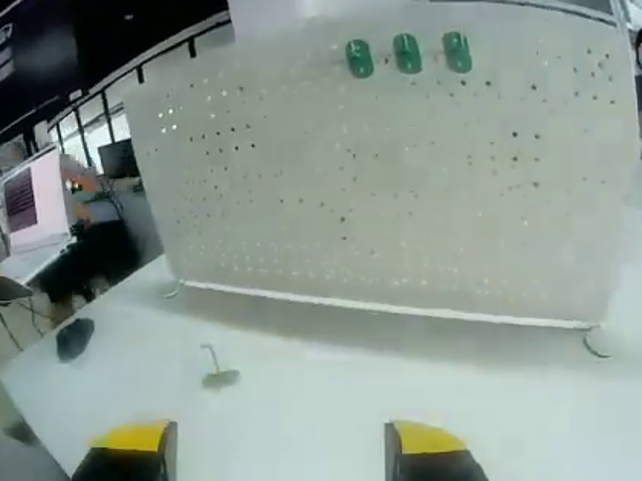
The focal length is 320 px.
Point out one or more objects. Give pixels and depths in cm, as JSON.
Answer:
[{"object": "pegboard plate", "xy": [408, 187], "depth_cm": 34.5}, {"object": "loose hook", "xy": [216, 373], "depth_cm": 33.9}]

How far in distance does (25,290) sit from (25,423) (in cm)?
22.4

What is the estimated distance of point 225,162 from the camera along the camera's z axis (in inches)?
16.44

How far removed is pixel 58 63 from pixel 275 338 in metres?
0.674

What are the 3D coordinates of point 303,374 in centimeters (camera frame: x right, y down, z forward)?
(-1.6, 14.4, 32.7)

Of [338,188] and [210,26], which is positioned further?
[210,26]

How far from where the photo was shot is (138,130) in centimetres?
44.9

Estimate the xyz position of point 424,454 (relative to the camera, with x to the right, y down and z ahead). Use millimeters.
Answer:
(30, 56, 70)

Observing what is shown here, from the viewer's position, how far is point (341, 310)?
0.434 m

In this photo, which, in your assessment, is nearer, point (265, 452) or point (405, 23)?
point (265, 452)

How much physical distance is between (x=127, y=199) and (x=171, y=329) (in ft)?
7.697

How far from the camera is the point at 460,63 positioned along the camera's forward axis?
10.60 inches

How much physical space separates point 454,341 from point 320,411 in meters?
0.178

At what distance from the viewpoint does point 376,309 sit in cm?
42.4

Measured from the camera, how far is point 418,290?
391 mm

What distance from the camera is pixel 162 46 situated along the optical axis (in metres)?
3.501

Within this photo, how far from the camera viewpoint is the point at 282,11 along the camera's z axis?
2.294 m

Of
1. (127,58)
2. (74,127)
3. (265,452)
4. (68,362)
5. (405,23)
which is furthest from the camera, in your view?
(74,127)
